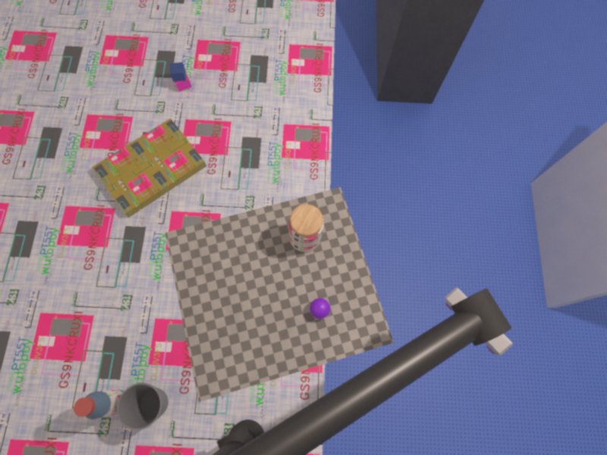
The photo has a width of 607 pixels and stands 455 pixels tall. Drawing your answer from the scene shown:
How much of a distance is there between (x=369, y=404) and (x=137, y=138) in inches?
32.04

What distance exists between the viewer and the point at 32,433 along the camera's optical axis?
0.840 meters

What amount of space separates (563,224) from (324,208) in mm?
1287

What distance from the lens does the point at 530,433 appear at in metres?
1.720

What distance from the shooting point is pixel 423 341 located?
1.726ft

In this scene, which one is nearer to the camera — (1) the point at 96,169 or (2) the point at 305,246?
(2) the point at 305,246

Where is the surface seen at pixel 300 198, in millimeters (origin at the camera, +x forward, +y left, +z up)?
(1004, 6, 67)

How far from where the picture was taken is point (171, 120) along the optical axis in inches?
40.73

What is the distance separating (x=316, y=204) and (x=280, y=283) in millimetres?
201

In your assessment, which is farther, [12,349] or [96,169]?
[96,169]

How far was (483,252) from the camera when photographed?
6.408ft

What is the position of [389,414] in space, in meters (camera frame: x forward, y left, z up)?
(1.734, -0.342, -0.742)

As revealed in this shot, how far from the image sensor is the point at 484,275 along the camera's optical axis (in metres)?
1.920

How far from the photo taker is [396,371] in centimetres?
49.8

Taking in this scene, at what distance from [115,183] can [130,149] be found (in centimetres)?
9.1

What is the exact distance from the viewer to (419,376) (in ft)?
1.682

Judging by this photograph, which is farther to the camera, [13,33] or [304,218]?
[13,33]
